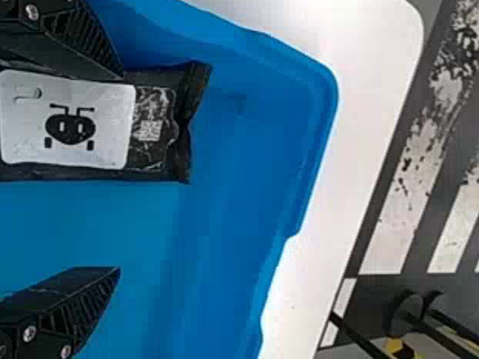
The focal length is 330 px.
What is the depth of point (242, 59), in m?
0.201
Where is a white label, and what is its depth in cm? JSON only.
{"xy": [66, 116], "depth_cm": 17.9}
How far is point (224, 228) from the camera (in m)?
0.277
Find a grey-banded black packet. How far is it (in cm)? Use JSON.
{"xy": [16, 140], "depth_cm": 17.1}
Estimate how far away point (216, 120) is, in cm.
26.9
